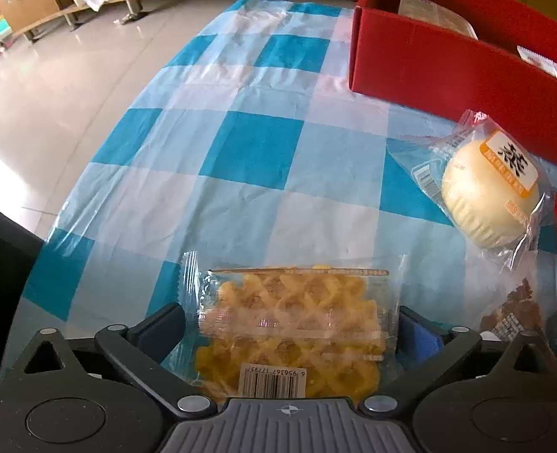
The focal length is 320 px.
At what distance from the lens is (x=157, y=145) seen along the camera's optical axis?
0.682 feet

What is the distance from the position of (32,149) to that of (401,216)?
915 mm

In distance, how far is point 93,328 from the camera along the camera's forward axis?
15.7 centimetres

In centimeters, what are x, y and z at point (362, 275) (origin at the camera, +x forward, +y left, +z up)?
(12.6, -3.4, -2.0)

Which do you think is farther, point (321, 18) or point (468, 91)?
point (321, 18)

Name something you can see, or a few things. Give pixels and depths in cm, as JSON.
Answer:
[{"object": "tabletop", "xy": [248, 154], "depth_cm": 19.5}, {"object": "waffle pack", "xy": [290, 332], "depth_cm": 11.6}]

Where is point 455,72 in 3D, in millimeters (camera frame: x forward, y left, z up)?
(160, -111, 99)

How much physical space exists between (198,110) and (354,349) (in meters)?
0.191

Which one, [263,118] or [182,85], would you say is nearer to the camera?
[263,118]

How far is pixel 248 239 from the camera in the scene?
171 millimetres

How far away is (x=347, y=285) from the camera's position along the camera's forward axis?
12.3 cm

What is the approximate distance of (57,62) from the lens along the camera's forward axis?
84.7 cm

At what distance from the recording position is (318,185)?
18.1cm

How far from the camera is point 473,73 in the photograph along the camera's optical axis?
0.505 ft

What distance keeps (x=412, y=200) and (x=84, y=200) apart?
0.217 m

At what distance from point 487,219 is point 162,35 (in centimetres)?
96.2

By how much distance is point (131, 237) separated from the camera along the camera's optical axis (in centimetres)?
17.9

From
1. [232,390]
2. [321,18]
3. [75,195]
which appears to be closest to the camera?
[232,390]
